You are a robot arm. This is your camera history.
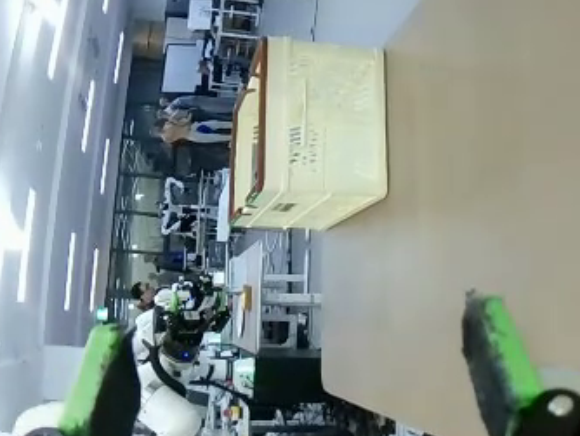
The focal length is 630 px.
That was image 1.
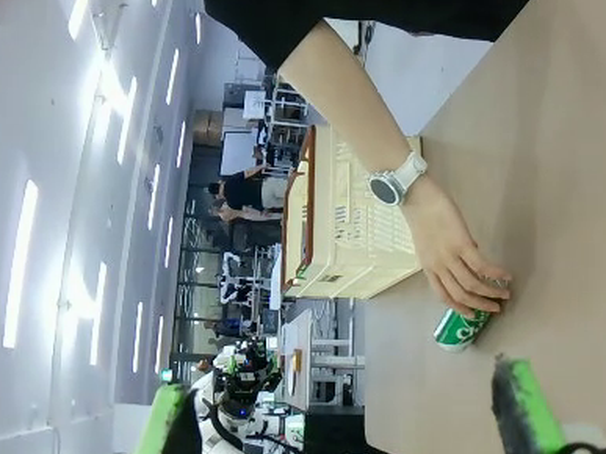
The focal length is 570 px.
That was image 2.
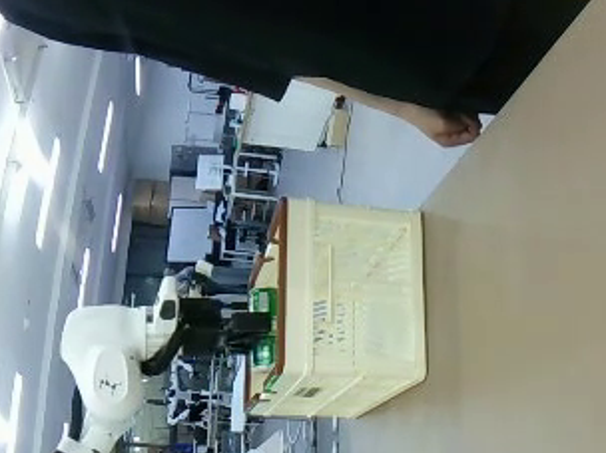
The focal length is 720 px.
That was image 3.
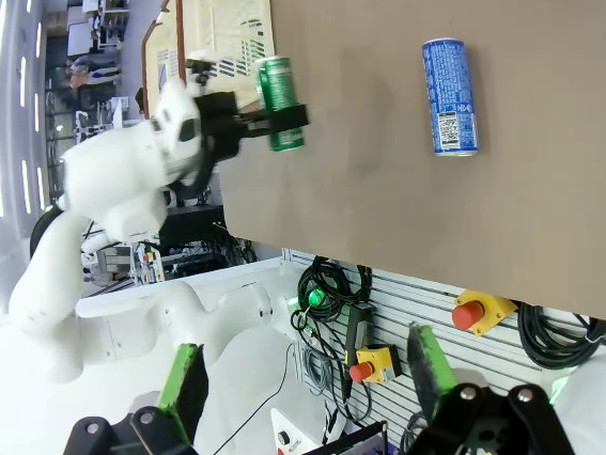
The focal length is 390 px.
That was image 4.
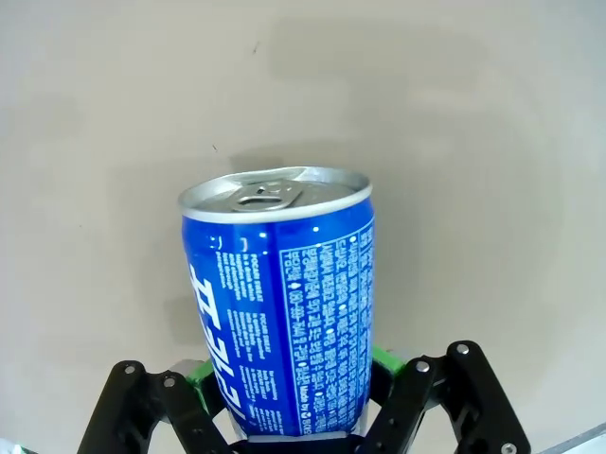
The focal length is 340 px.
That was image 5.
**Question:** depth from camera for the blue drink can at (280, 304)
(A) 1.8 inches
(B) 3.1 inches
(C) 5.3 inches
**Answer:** (B)

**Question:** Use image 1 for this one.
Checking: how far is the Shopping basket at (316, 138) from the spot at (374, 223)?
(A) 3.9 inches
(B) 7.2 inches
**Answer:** (B)

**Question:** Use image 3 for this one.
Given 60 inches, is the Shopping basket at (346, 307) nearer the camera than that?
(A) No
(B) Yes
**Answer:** (B)

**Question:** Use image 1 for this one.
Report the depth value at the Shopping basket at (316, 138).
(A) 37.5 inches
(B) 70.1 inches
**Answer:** (A)

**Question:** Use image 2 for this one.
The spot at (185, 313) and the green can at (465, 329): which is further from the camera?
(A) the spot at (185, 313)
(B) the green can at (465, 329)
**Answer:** (A)

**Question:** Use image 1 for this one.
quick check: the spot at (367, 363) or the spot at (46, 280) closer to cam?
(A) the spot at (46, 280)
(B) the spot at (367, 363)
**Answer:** (B)

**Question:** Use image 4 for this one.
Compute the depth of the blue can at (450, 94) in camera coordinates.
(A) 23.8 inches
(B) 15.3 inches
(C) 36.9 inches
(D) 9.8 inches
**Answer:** (B)

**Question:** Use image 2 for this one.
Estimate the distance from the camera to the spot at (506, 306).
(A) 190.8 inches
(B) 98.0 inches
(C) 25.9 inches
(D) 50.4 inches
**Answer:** (C)

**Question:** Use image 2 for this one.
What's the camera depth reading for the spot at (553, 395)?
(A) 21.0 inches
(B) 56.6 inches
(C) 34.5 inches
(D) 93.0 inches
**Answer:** (A)

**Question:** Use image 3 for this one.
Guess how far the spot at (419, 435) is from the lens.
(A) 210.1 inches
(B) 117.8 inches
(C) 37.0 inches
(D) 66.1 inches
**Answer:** (C)

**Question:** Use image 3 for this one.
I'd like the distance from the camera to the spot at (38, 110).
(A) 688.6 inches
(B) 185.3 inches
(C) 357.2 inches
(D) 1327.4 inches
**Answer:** (B)

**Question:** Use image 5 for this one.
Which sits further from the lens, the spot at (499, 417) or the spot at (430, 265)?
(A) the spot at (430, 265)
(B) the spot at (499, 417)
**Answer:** (A)

